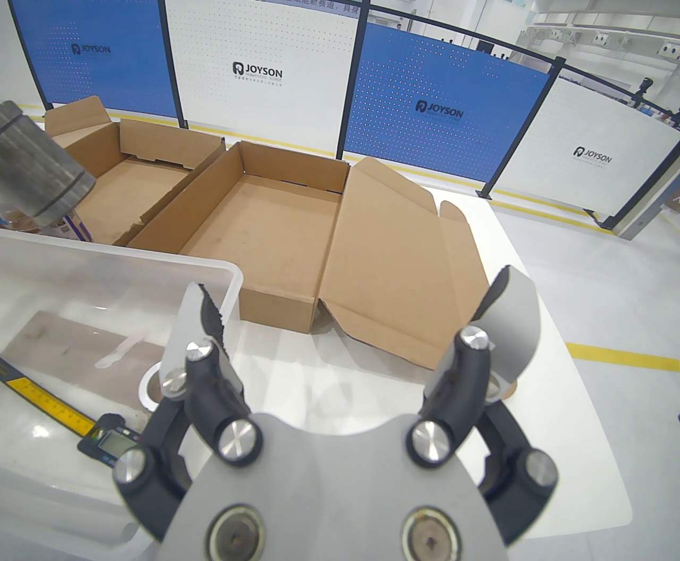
(1) Give the depth of pixel 313,52 relative to the camera. Tell me briefly.
Solution: The range from the camera to pixel 313,52 is 184.3cm.
(2) Find the distance between pixel 176,337 and the camera. Tell me briefly.
Solution: From the viewpoint of this photo, pixel 176,337 is 8.7cm away.
(3) What distance separates pixel 92,491 from pixel 134,238? Tell me briefly.
Solution: Pixel 92,491 and pixel 134,238 sit about 23.2cm from each other.
